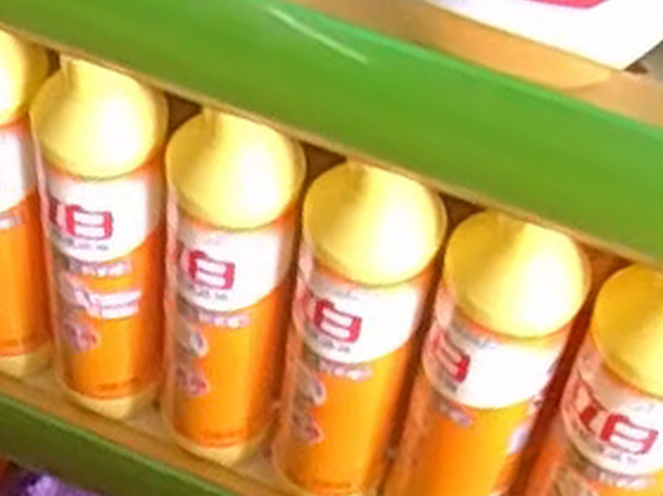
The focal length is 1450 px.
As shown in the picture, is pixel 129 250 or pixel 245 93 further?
pixel 129 250

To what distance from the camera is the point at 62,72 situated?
0.559 meters

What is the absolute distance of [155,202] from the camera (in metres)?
0.581

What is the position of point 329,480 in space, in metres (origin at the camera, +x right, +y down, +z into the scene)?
(-0.001, 0.103, 0.649)

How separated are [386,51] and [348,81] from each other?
1.6 centimetres

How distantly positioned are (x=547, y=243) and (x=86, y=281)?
20.3cm

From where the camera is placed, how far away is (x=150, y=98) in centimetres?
55.5

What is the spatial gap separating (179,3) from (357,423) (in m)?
0.241

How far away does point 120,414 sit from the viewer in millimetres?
699

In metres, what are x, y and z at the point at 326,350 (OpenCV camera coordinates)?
(-0.002, 0.040, 0.577)

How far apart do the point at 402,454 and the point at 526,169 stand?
0.756ft

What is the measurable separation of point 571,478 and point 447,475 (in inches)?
2.19

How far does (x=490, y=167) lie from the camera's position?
43.2cm

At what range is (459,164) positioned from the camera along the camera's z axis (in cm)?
43.4

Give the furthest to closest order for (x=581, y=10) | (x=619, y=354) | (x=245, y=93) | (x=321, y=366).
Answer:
(x=321, y=366) > (x=619, y=354) > (x=245, y=93) > (x=581, y=10)

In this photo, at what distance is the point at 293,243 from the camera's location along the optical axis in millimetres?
571

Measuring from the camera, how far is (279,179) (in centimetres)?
54.7

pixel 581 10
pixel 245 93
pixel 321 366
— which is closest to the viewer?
pixel 581 10

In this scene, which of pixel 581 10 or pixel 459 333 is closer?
pixel 581 10

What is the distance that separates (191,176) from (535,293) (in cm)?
13.5

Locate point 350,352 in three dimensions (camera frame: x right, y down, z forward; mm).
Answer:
(7, 41, 575)

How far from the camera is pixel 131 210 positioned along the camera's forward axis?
0.581m

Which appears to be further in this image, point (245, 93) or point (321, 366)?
point (321, 366)
